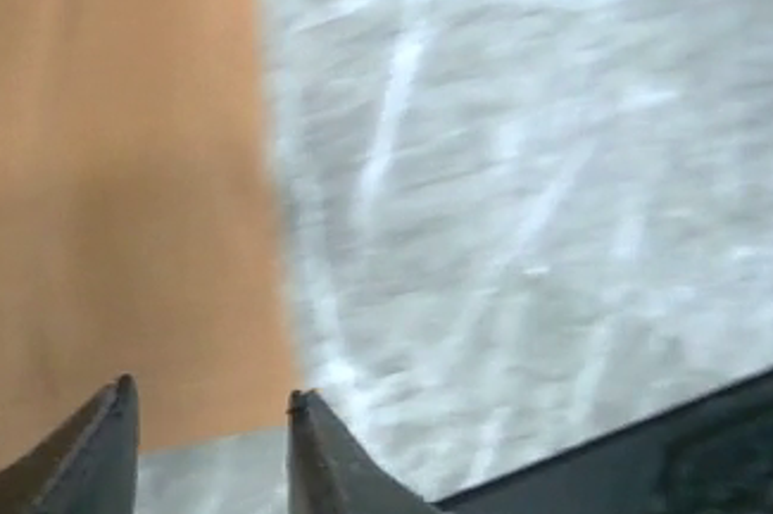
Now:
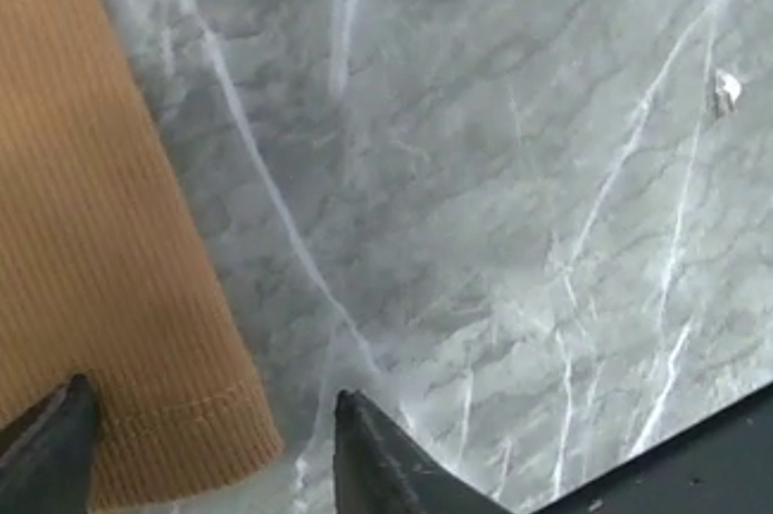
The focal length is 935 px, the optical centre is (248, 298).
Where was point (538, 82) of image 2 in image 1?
[447, 243]
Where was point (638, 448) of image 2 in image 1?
[472, 482]
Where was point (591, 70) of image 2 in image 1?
[472, 243]
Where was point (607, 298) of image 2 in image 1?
[466, 377]
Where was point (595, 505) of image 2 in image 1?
out of view
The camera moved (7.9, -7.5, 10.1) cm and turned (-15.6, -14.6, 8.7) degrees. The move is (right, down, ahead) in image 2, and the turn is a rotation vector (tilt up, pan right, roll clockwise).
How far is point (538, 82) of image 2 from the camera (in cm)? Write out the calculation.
Match in image 1: (447, 243)
Lens distortion: small
Corrected for the turn = (447, 243) rotated by (15.6, 14.6, -8.7) degrees = (705, -98)
Shift in y = -98 - 82 = -180 px
Pixels from centre = -98 - 298 = -396 px
Depth = (focal length · move down - pixels from centre · move ahead) / shift = (935 · (-7.5) - (-396) · 10.1) / (-180) = (-7012.5 - (-3999.6)) / (-180) = -3012.9 / (-180) = 16.7 cm
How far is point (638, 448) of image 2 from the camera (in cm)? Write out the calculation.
Match in image 1: (472, 482)
Lens distortion: small
Corrected for the turn = (472, 482) rotated by (15.6, 14.6, -8.7) degrees = (751, 171)
Shift in y = 171 - 448 = -277 px
Pixels from centre = 171 - 298 = -127 px
Depth = (focal length · move down - pixels from centre · move ahead) / shift = (935 · (-7.5) - (-127) · 10.1) / (-277) = (-7012.5 - (-1282.7)) / (-277) = -5729.8 / (-277) = 20.7 cm
